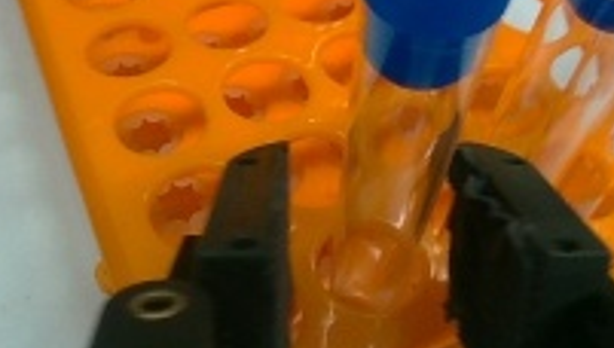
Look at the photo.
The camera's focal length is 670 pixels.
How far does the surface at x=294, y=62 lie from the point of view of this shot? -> The surface at x=294, y=62 sits about 14.4 centimeters away.
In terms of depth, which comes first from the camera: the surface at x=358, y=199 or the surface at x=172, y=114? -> The nearer one is the surface at x=358, y=199.
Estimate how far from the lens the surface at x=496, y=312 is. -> The depth is 7.9 centimeters.
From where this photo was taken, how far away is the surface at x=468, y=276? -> 8.8 centimeters.
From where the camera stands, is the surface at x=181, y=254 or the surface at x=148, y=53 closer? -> The surface at x=181, y=254 is the nearer one.
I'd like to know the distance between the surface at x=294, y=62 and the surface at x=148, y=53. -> About 3.2 centimeters, straight-line.
